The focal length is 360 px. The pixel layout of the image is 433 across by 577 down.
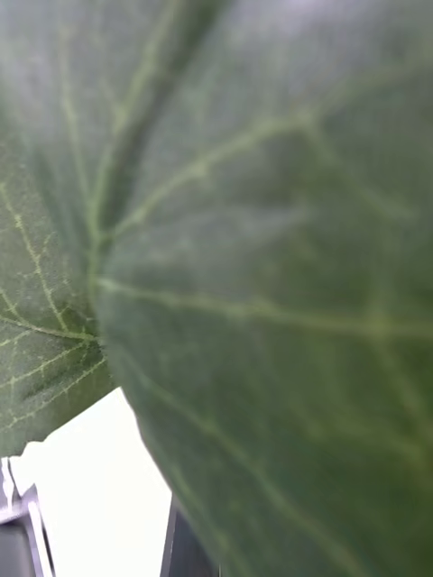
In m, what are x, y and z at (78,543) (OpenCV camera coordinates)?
(-0.141, 0.270, 0.373)

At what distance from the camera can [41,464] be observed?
0.451 meters

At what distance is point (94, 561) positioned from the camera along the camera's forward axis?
35.4cm

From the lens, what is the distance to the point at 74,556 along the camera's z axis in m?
0.369

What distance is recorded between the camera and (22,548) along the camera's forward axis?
61.5cm

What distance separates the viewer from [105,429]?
41.2 cm

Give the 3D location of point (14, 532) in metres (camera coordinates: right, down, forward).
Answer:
(-0.354, 0.437, 0.630)

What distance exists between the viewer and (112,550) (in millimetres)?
348

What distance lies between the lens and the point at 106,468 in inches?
15.38

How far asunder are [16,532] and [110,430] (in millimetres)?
423

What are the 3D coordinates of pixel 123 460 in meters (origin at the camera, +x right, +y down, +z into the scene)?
(-0.096, 0.185, 0.382)

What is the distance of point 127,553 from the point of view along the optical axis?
338mm

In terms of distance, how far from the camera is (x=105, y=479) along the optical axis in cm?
38.6
